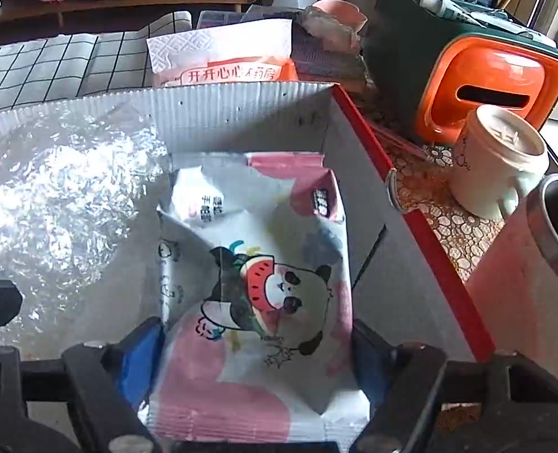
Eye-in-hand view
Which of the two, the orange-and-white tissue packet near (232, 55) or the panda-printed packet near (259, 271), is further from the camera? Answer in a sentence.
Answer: It would be the orange-and-white tissue packet.
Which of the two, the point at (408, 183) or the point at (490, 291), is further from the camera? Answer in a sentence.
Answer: It would be the point at (408, 183).
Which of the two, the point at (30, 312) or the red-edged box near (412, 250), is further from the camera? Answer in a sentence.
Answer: It would be the red-edged box near (412, 250).
